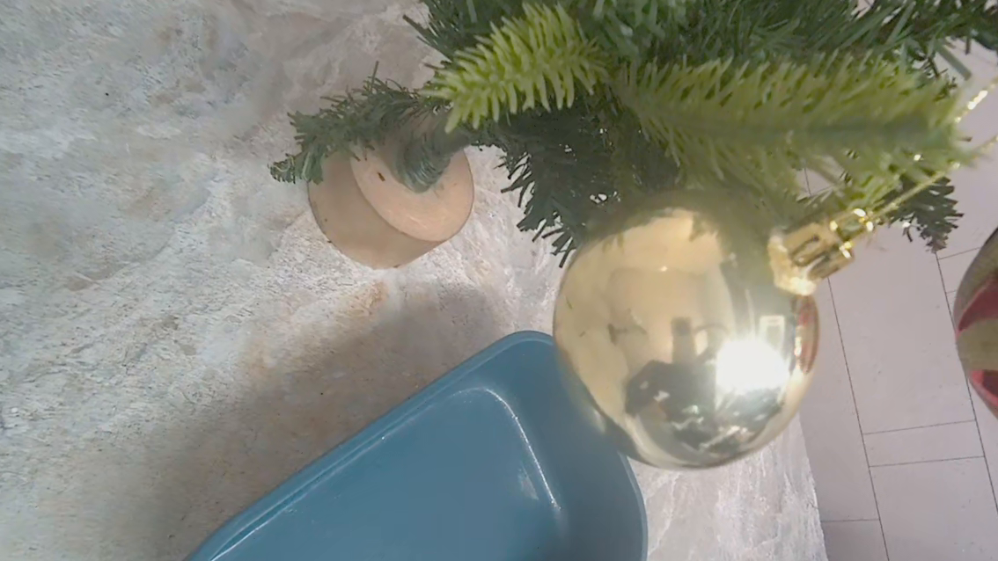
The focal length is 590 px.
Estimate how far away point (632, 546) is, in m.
0.36
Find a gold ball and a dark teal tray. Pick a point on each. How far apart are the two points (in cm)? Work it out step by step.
Gold ball: pixel (685, 325), depth ≈ 11.2 cm
Dark teal tray: pixel (450, 550), depth ≈ 33.3 cm
Difference in the image plane ≈ 15.0 cm
Depth difference = 33.3 - 11.2 = 22.1 cm
Distance = sqrt(difference in the image plane^2 + depth difference^2) = sqrt(15.0^2 + 22.1^2) = 26.7 cm
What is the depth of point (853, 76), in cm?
9.2
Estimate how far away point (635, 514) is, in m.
0.36
